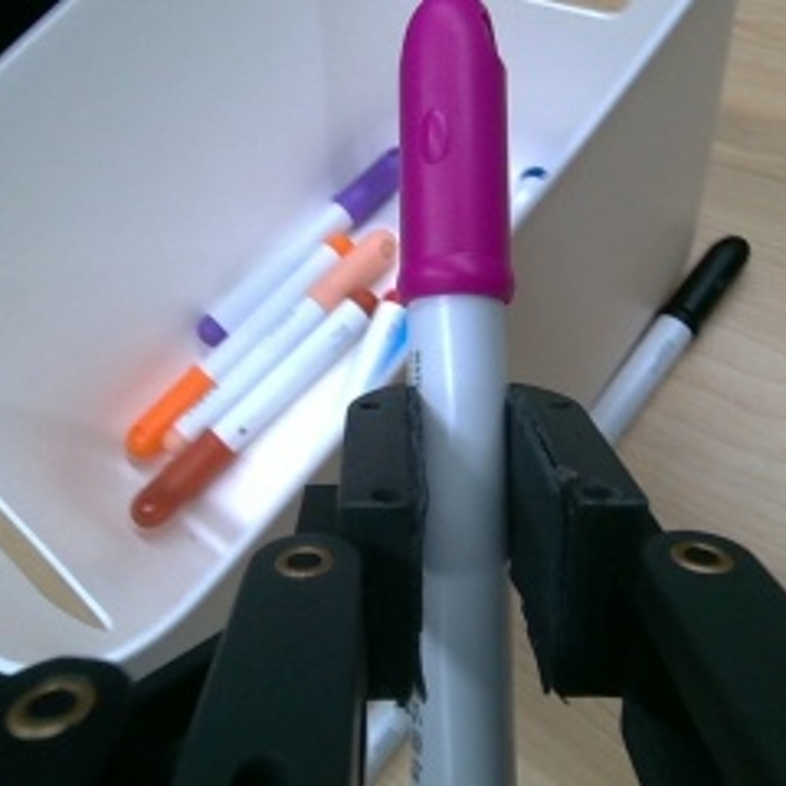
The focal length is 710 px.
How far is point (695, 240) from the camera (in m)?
0.294
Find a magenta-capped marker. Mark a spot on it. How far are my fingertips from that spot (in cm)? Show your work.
Where the fingertips would meet: at (454, 433), depth ≈ 11.2 cm
Magenta-capped marker: at (453, 162), depth ≈ 9.4 cm
Ahead = object depth - fingertip depth = 9.4 - 11.2 = -1.8 cm
Right of the fingertips ≈ -0.1 cm
Down from the fingertips ≈ -3.7 cm
Total distance = sqrt(ahead^2 + right^2 + down^2) = sqrt((-1.8)^2 + (-0.1)^2 + (-3.7)^2) = 4.1 cm
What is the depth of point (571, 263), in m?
0.172
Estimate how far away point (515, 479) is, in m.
0.090
